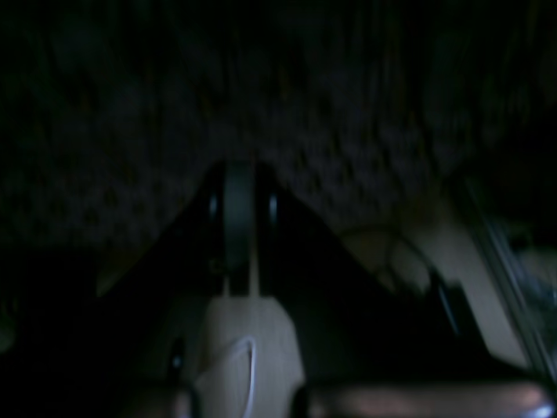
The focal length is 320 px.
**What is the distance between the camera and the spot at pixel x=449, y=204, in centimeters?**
Its depth is about 96.5 centimeters.

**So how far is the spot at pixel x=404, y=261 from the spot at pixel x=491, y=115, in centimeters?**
Somewhere around 70.6 centimeters.

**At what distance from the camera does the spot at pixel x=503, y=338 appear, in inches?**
Approximately 33.4 inches.

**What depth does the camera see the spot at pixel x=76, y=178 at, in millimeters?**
About 204 millimeters.

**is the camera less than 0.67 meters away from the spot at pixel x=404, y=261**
no

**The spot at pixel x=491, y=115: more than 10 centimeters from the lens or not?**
yes

